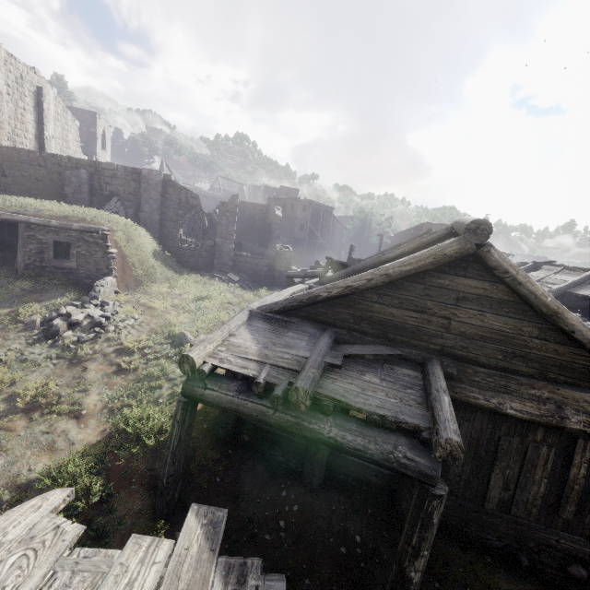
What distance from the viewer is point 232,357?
5812mm

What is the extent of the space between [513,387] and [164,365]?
9965mm

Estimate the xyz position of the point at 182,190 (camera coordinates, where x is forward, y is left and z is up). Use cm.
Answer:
(2142, 820, 760)

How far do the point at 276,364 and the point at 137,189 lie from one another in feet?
67.7

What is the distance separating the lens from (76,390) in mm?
8688

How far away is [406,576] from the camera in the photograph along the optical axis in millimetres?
4527

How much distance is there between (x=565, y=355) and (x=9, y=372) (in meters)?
13.6

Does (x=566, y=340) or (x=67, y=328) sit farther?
(x=67, y=328)

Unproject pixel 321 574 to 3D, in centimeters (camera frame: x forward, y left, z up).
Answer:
(559, -50, -531)

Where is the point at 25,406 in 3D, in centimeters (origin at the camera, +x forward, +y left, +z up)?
(787, 719, -296)

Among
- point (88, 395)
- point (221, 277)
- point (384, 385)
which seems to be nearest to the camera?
point (384, 385)

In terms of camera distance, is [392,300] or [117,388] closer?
[392,300]

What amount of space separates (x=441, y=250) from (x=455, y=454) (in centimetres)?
345

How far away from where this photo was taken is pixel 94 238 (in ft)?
44.8

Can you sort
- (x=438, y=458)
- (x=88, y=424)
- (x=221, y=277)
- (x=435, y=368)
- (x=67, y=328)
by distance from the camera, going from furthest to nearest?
1. (x=221, y=277)
2. (x=67, y=328)
3. (x=88, y=424)
4. (x=435, y=368)
5. (x=438, y=458)

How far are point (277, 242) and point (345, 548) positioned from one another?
2667cm

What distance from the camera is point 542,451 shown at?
18.9ft

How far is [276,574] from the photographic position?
3.13 metres

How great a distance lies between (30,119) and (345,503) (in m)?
31.2

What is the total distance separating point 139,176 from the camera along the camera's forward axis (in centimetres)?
2069

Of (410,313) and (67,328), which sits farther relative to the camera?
(67,328)

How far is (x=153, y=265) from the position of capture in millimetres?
16969

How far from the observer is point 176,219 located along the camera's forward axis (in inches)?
859
